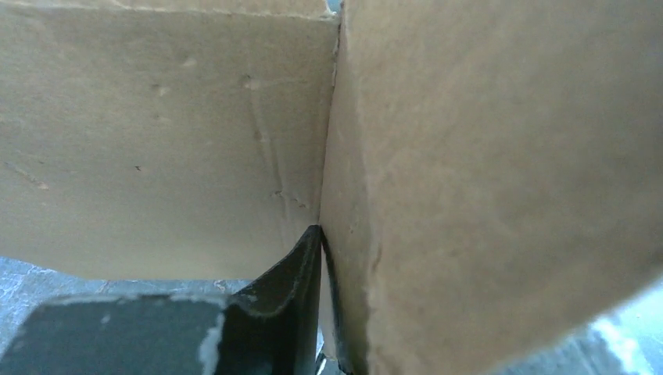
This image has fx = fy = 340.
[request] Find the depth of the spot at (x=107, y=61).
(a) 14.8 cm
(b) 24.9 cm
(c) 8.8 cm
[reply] c
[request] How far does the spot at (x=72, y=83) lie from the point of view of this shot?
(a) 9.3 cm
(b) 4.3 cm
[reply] a
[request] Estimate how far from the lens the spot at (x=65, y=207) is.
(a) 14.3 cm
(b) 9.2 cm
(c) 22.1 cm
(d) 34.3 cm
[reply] a
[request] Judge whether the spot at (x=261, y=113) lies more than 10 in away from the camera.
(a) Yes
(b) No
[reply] b
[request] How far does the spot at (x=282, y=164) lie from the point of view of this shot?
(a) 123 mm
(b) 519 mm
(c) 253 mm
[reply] a
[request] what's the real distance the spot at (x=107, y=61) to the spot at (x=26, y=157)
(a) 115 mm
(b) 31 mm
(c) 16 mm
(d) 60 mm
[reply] d
